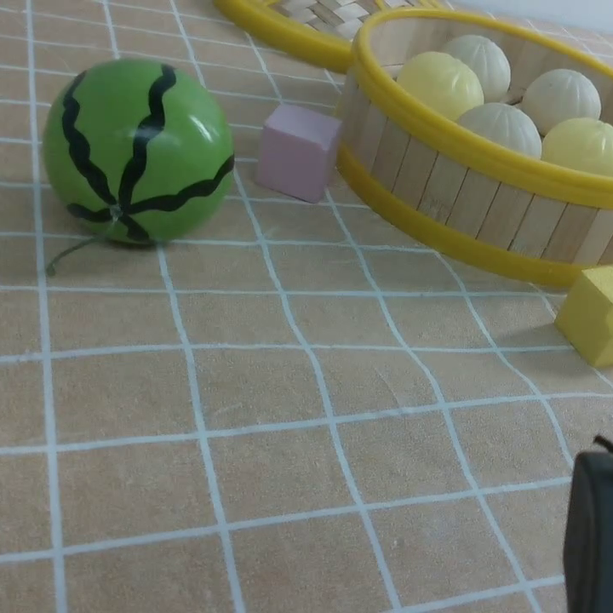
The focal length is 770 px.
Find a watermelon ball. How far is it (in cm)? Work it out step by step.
Pixel: (139, 154)
Edges: (138, 59), (138, 243)
Apparent size = 243 − 59 = 184 px
Real size ≈ 7.1 cm
Depth = focal length × real size / apparent size = 770 × 7.1 / 184 = 29.7 cm
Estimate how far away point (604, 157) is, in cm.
43.0
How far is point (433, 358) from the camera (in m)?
0.336
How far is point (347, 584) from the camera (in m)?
0.240
